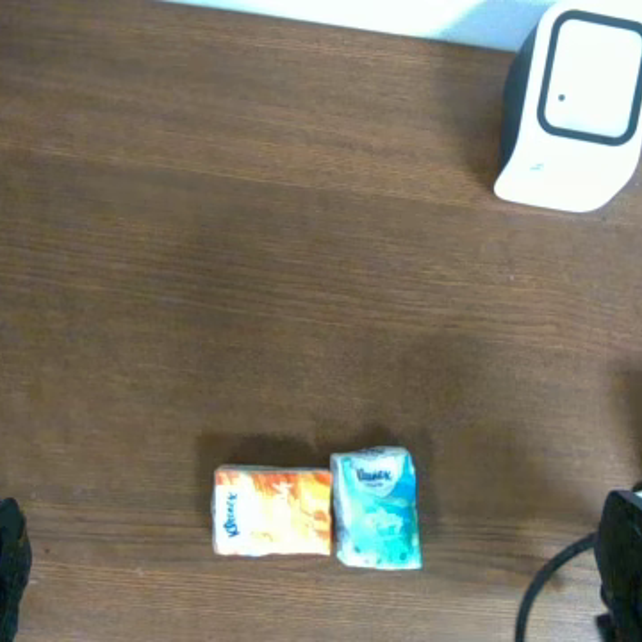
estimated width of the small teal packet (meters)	0.051
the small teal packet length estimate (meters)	0.073
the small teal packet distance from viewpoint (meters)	0.371
